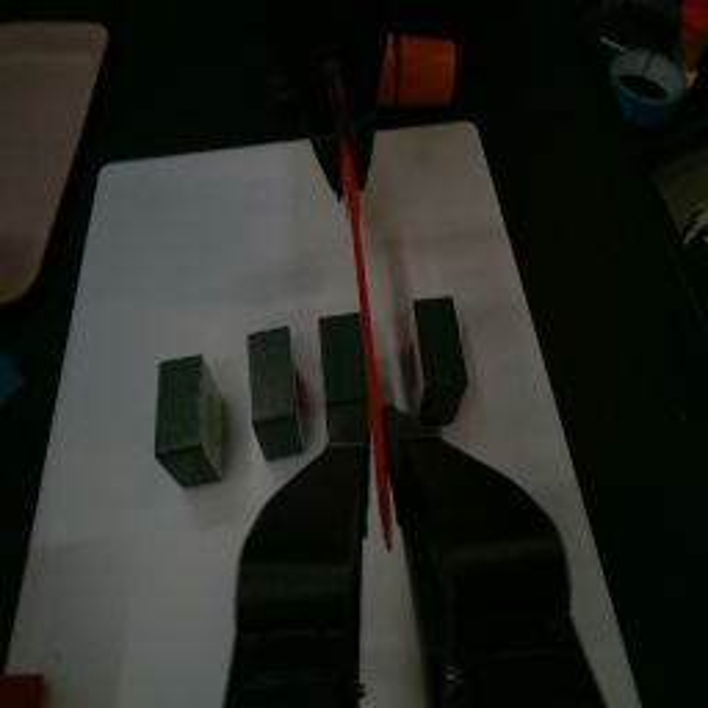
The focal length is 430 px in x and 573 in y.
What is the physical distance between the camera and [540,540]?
73 millimetres

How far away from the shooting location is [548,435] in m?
0.20

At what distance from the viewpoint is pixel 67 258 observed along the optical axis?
24.1 centimetres

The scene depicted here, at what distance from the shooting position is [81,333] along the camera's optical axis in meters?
0.22

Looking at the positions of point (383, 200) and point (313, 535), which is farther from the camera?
point (383, 200)

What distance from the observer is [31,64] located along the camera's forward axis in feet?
1.00

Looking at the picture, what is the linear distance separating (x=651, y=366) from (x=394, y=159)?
0.16m

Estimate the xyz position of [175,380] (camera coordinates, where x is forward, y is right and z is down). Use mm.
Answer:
(176, -74, 6)

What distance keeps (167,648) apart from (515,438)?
0.531 ft

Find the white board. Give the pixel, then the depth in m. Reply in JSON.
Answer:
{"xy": [250, 250], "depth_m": 0.239}

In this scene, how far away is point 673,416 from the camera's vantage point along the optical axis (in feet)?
0.65

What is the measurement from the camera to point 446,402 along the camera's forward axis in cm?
18.3

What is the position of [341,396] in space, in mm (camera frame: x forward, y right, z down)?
(170, -5, 10)

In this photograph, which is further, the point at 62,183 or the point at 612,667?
the point at 62,183

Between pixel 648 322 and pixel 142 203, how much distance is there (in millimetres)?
286

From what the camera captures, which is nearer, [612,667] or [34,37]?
[612,667]

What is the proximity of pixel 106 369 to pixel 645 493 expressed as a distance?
0.26 meters

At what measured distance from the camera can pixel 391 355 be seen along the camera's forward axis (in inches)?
8.37
